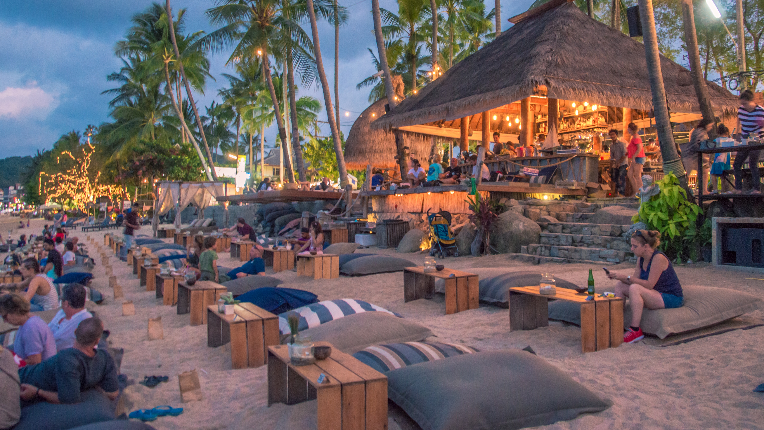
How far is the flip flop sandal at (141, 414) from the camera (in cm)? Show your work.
Edge pixels: (128, 415), (158, 415)
Physical size ≈ 22.1 cm
Apparent size = 158 − 128 = 30 px
Focal length ≈ 580 px
Distance from the camera = focal length × physical size / apparent size = 580 × 22.1 / 30 = 427.3 cm
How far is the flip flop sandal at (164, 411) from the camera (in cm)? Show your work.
Edge pixels: (145, 412), (183, 409)
Physical size ≈ 28.4 cm
Apparent size = √((183 − 145)² + (412 − 409)²) = 38 px
Distance from the camera = focal length × physical size / apparent size = 580 × 28.4 / 38 = 433.5 cm
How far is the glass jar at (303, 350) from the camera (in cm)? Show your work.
Edge pixels: (301, 335), (301, 365)
Physical size ≈ 20.7 cm
Apparent size = 365 − 335 = 30 px
Distance from the camera = focal length × physical size / apparent size = 580 × 20.7 / 30 = 400.2 cm
